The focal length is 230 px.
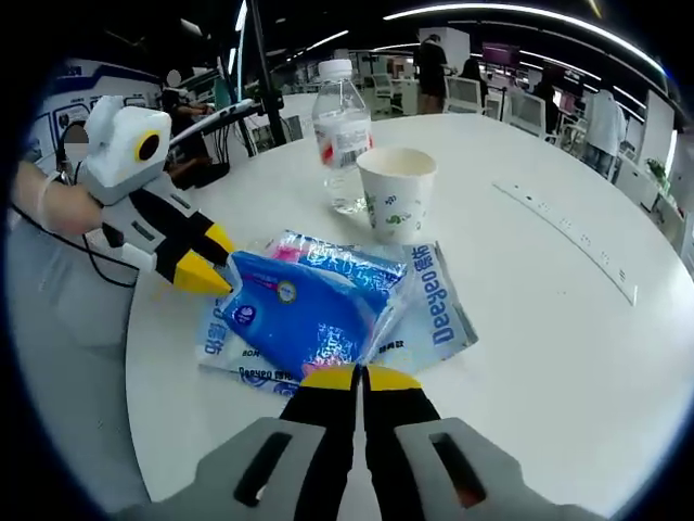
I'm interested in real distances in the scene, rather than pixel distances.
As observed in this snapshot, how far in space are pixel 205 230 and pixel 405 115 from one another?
4.473 meters

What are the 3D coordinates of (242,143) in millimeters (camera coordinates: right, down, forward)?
(-864, -907, 1404)

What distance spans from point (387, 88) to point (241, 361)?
497.1cm

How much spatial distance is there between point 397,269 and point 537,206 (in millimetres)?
271

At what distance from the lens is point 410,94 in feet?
10.296

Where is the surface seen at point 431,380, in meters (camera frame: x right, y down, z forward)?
(0.050, 0.079, 0.135)

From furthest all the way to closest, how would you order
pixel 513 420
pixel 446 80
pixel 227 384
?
pixel 446 80
pixel 227 384
pixel 513 420

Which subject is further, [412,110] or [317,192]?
[412,110]

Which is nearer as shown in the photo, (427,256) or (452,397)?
(452,397)

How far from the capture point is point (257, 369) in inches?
5.62

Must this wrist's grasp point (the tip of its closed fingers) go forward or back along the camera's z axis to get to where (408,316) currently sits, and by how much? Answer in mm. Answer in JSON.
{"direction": "forward", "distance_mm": 34}

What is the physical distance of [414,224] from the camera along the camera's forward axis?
0.669 ft

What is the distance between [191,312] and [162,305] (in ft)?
0.204

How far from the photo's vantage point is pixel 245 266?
0.514 feet

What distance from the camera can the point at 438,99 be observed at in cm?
243.8

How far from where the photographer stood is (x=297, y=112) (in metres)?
1.563

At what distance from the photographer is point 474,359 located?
140mm

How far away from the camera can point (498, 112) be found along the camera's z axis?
88.77 inches

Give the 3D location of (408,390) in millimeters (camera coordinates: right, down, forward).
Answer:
(20, 49, 78)

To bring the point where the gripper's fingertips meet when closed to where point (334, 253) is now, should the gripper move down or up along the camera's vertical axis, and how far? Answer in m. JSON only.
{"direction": "up", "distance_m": 0.063}

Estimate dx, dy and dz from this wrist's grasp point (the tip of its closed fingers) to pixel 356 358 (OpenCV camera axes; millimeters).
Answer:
(-12, 4, 6)

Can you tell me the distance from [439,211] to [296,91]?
19.431 ft

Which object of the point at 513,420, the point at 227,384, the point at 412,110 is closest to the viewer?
the point at 513,420

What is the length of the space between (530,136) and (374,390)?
952 millimetres

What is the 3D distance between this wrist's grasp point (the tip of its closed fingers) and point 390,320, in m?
0.031

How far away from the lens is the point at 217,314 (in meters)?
0.167

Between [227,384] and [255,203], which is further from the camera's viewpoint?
[255,203]
